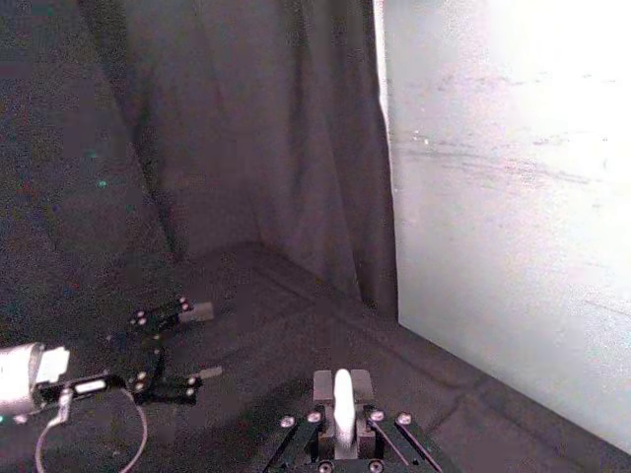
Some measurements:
What's the distance to point (144,274) from the camera position? (Unit: centimeters) Digits only.
78
Tell me the depth offset from point (40,56) to point (170,181). (Unit: centimeters) Digits only.
17
which is deeper point (306,184) or point (57,146)
point (306,184)
distance camera point (458,430)
(Unit: centimeters) Digits only.
37
Please verify whether the lens is less than 170 centimetres from point (381,259). Return a boolean.
True
